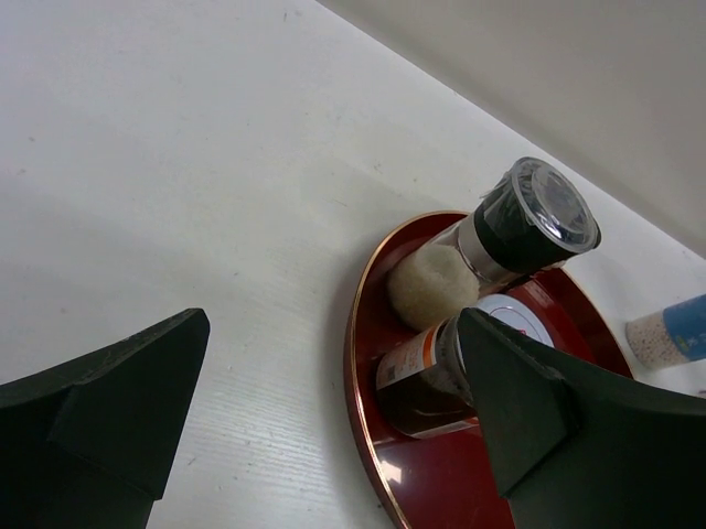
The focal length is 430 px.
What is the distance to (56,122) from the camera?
261 mm

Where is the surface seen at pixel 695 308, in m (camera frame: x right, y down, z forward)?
(0.346, 0.037, 0.420)

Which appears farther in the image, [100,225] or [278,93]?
[278,93]

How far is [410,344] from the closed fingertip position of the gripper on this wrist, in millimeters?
121

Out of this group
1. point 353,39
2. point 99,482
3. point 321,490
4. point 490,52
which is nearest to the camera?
point 99,482

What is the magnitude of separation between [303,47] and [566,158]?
1.366 feet

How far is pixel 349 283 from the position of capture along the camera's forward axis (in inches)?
12.32

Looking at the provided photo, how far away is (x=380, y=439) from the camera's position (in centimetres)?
26.4

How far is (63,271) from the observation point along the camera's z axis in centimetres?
22.4

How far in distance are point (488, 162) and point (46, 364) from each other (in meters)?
0.459

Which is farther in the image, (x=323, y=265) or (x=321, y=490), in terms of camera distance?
(x=323, y=265)

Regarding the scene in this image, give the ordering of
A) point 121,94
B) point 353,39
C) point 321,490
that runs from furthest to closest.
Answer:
point 353,39 → point 121,94 → point 321,490

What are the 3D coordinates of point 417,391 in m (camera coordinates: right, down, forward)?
(0.041, 0.068, 0.242)

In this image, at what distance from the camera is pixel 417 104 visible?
480 mm

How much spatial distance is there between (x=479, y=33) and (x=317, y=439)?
0.491 meters

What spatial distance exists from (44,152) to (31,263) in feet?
0.242

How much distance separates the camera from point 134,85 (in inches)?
11.92

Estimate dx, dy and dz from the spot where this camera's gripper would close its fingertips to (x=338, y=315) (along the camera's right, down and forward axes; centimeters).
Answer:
(0.0, 1.4, 14.6)

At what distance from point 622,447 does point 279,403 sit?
0.207m

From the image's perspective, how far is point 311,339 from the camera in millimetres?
277

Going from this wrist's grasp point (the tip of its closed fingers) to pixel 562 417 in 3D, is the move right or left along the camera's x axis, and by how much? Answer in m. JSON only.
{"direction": "right", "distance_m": 0.046}

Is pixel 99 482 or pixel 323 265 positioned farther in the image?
pixel 323 265

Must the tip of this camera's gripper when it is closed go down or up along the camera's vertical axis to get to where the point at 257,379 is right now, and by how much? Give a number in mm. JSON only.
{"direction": "down", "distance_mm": 46}

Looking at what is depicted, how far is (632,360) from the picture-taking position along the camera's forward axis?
451mm

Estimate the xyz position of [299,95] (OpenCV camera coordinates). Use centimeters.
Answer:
(-4.1, -15.9, 38.7)

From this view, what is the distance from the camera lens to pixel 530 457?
9.5 centimetres

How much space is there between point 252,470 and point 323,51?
39.5 cm
